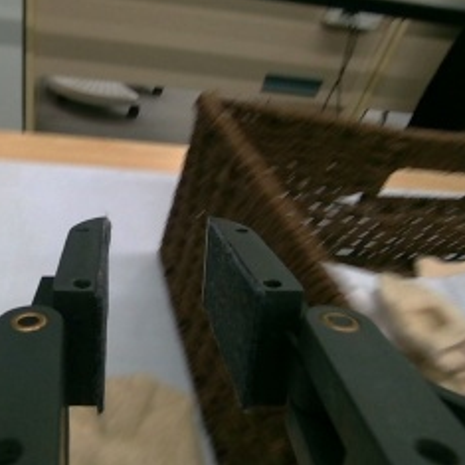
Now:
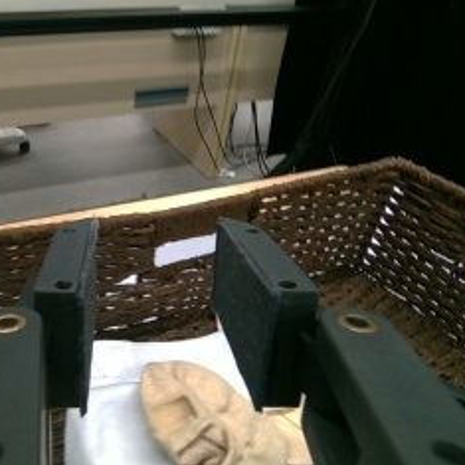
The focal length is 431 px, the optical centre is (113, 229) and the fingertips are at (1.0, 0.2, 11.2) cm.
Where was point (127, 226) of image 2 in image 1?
[380, 136]
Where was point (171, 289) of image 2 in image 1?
[387, 221]
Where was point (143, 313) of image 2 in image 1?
[347, 241]
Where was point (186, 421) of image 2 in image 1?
[439, 330]
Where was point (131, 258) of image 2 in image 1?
[366, 173]
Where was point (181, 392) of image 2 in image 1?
[428, 304]
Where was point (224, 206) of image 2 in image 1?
out of view
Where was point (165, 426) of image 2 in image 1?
[417, 327]
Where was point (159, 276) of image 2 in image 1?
[383, 202]
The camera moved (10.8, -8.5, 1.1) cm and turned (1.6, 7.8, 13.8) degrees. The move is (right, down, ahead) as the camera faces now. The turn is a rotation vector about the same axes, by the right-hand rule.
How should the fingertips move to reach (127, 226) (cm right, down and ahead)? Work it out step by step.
Match in image 1: (380, 136)
Lens distortion: small
Corrected for the turn = (380, 136) rotated by (-1.6, -7.8, -13.8) degrees = (278, 104)
Disparity in x = 278 - 127 = 151 px
Pixels from centre = 278 - 113 = 165 px
Depth = (focal length · move right - pixels from centre · move ahead) / disparity = (431 · 10.8 - 165 · 1.1) / 151 = (4654.8 - 181.5) / 151 = 4473.3 / 151 = 29.6 cm
Right of the camera = (x - centre x) · depth / focal length = (127 - 113) · 29.6 / 431 = 1.0 cm
Down from the camera = (y - centre y) · depth / focal length = (226 - 229) · 29.6 / 431 = -0.2 cm
From the fingertips = (right, down, depth) - fingertips = (1.0, -0.2, 29.6) - (1.0, 0.2, 11.2) = (0.0, -0.4, 18.4) cm
If I closed now, would that point be between the fingertips? no
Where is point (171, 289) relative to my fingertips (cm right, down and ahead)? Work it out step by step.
Match in image 1: (387, 221)
Lens distortion: small
Corrected for the turn = (387, 221) rotated by (-1.6, -7.8, -13.8) degrees = (303, 179)
Disparity in x = 303 - 171 = 132 px
Pixels from centre = 303 - 113 = 190 px
Depth = (focal length · move right - pixels from centre · move ahead) / disparity = (431 · 10.8 - 190 · 1.1) / 132 = (4654.8 - 209) / 132 = 4445.8 / 132 = 33.7 cm
Right of the camera = (x - centre x) · depth / focal length = (171 - 113) · 33.7 / 431 = 4.5 cm
Down from the camera = (y - centre y) · depth / focal length = (289 - 229) · 33.7 / 431 = 4.7 cm
From the fingertips = (right, down, depth) - fingertips = (4.5, 4.7, 33.7) - (1.0, 0.2, 11.2) = (3.5, 4.5, 22.5) cm
If I closed now, would that point be between the fingertips? no
